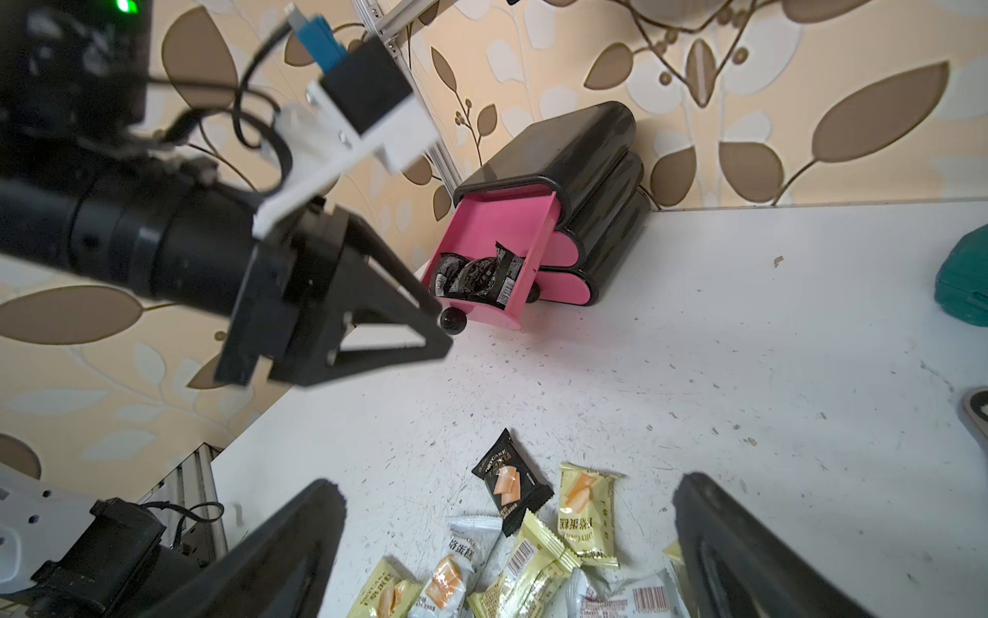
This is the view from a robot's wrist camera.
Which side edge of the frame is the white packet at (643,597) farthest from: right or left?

left

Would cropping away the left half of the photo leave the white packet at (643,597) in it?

yes

